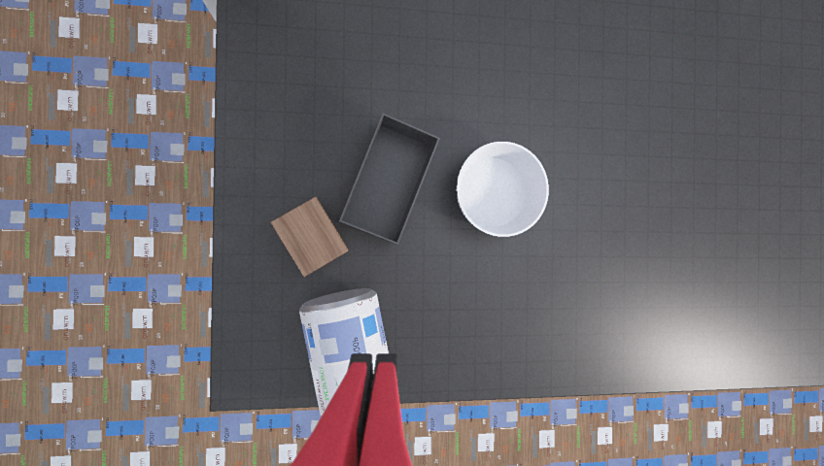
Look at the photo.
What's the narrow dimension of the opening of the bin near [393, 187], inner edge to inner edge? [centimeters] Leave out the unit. 5.8
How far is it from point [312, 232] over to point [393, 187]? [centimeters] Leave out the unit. 10.0
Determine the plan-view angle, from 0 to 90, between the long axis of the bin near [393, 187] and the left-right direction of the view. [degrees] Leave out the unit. 68
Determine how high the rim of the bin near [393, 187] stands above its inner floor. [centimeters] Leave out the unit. 3.8
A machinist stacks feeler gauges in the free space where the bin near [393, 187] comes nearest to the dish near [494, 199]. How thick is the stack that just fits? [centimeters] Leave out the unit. 3.1
